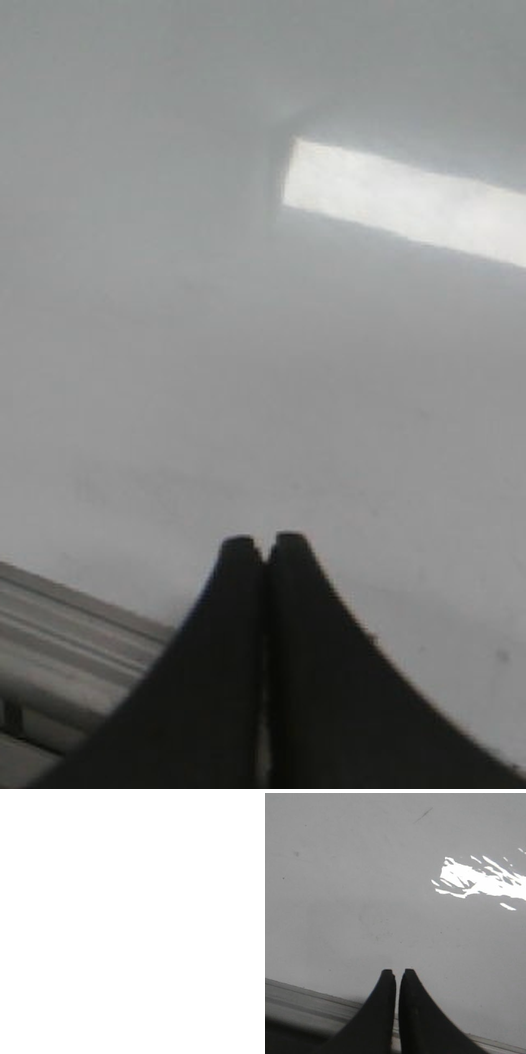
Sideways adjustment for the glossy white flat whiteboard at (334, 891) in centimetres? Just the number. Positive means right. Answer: -4.2
